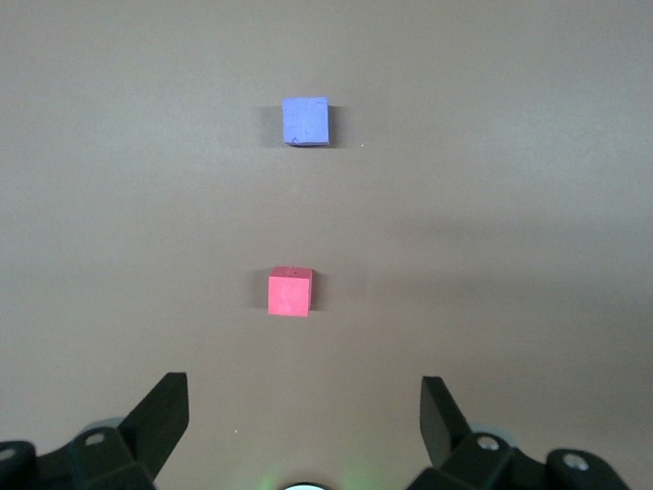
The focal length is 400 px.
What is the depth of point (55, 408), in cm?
68.8
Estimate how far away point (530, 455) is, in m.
0.69
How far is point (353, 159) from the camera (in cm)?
59.9
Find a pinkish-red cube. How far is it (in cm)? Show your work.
Pixel: (289, 293)
Endpoints: (287, 314), (291, 266)
Size in pixels = sqrt((291 - 287)^2 + (314 - 266)^2) = 48 px
True size ≈ 7.4 cm
Distance from the camera = focal length * true size / size in pixels = 400 * 7.4 / 48 = 61.7 cm
